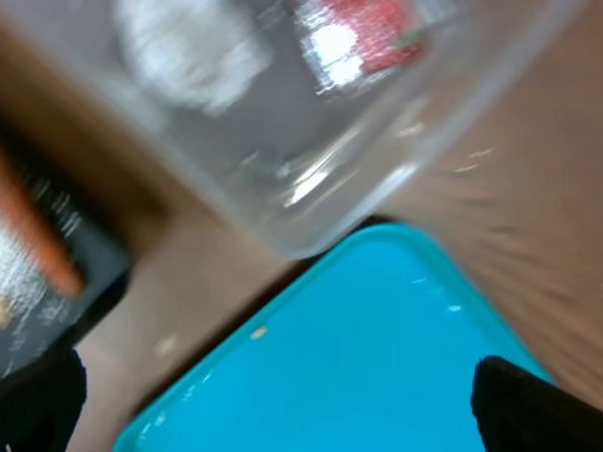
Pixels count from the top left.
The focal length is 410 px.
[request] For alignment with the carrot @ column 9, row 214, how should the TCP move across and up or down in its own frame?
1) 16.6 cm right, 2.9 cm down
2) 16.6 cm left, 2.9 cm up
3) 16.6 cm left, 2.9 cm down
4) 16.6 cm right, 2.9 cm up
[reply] 3) 16.6 cm left, 2.9 cm down
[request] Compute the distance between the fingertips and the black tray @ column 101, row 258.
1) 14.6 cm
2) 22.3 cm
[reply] 2) 22.3 cm
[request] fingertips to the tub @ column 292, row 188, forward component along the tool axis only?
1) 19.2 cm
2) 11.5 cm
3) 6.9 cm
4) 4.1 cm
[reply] 1) 19.2 cm
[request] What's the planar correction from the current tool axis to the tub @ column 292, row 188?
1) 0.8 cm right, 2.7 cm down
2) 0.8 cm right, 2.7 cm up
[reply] 1) 0.8 cm right, 2.7 cm down
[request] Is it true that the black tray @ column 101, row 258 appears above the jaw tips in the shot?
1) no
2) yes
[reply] 2) yes
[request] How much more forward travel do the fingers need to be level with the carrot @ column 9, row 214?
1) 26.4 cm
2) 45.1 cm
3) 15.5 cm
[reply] 3) 15.5 cm
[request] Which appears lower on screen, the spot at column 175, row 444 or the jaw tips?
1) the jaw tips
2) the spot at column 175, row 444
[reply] 2) the spot at column 175, row 444
